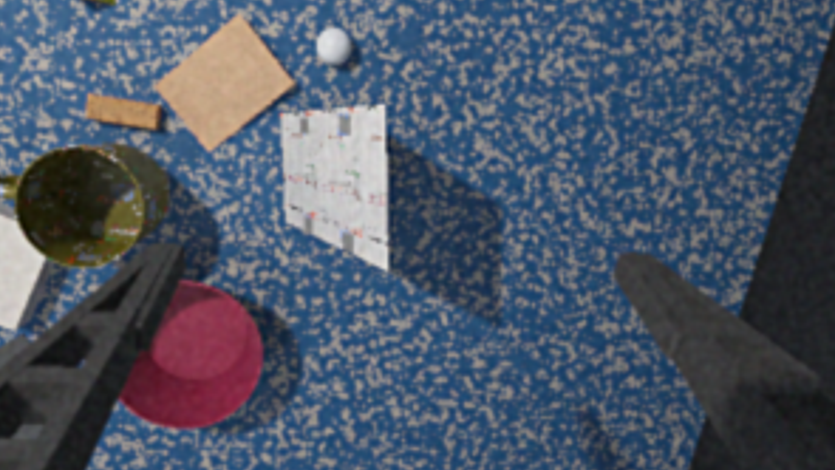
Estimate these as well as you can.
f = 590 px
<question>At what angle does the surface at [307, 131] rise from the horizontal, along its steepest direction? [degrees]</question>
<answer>72°</answer>
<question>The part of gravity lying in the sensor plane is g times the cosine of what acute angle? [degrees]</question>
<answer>74°</answer>
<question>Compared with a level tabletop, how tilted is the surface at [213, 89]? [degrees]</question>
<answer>9°</answer>
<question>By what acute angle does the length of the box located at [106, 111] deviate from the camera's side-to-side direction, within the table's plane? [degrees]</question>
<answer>10°</answer>
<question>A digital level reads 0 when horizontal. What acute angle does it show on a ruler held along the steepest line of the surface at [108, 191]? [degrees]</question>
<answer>0°</answer>
